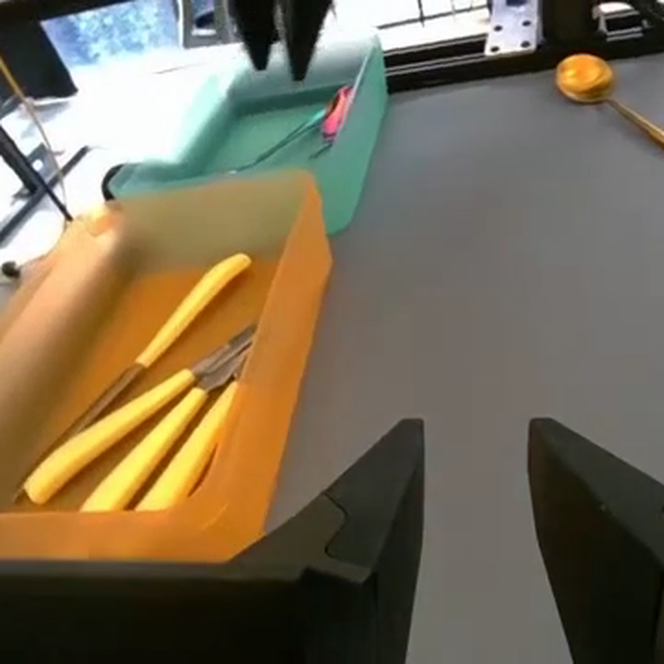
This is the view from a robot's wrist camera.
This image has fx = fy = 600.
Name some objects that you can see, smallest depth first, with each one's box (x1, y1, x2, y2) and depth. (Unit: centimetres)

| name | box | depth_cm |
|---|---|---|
| yellow handled knife | [136, 380, 240, 511] | 31.7 |
| yellow handled knife | [81, 354, 245, 511] | 31.9 |
| yellow handled knife | [22, 325, 256, 504] | 34.3 |
| yellow handled knife | [57, 253, 251, 441] | 43.0 |
| green plastic bin | [103, 35, 387, 234] | 64.2 |

